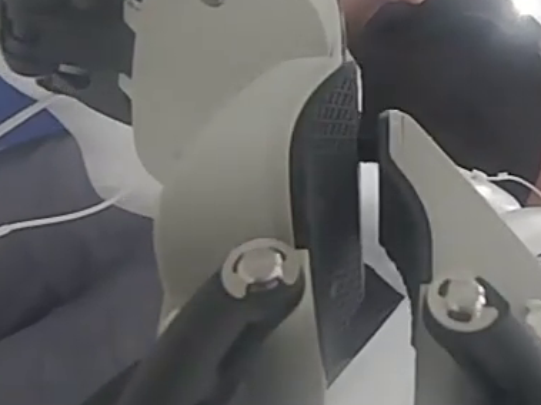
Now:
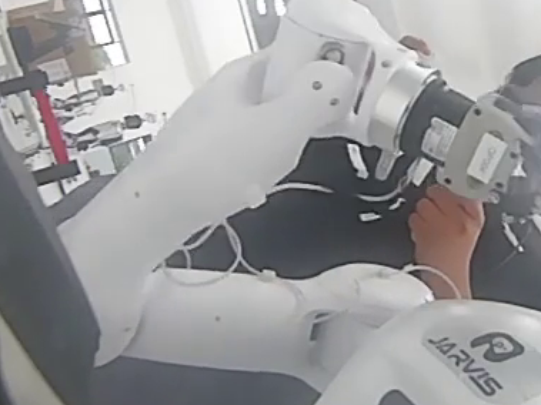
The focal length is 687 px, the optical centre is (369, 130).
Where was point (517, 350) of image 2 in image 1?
out of view
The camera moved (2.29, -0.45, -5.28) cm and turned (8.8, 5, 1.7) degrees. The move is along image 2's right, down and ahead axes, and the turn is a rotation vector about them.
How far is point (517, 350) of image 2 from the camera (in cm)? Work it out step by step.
Same point in image 1: out of view, so can't triangulate
Depth ≈ 46.0 cm
